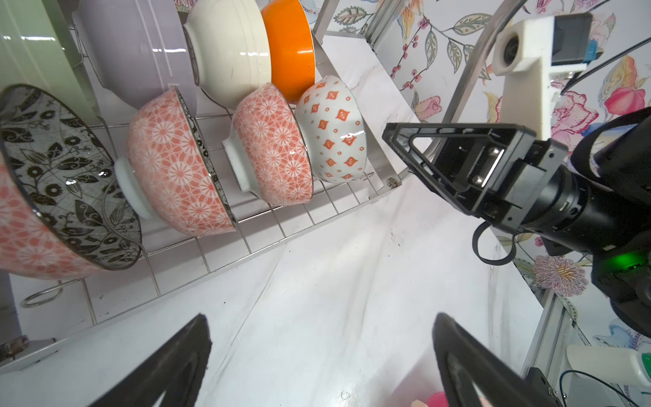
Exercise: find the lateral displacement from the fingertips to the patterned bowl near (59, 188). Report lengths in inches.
left by 7.9 inches
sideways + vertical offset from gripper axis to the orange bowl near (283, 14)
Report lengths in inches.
left by 1.5 inches and up by 5.6 inches
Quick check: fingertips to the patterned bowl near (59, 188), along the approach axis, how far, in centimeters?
10.1 centimeters
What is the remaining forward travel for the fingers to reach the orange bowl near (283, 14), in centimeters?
24.4 centimeters
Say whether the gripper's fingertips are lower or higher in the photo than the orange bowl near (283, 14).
lower
